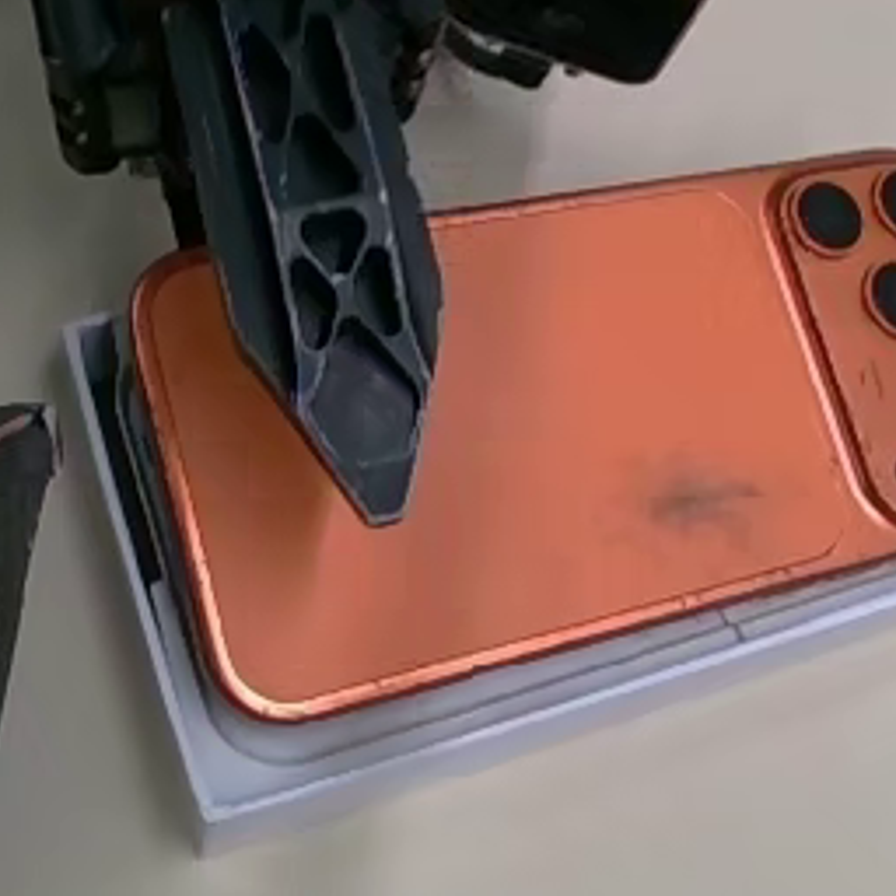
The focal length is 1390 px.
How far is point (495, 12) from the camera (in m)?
0.237
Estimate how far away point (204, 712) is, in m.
0.215
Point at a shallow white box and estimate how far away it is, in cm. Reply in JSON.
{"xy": [257, 778], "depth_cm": 21.5}
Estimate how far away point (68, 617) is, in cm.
23.2
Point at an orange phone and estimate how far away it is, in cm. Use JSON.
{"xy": [726, 386], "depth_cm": 24.4}
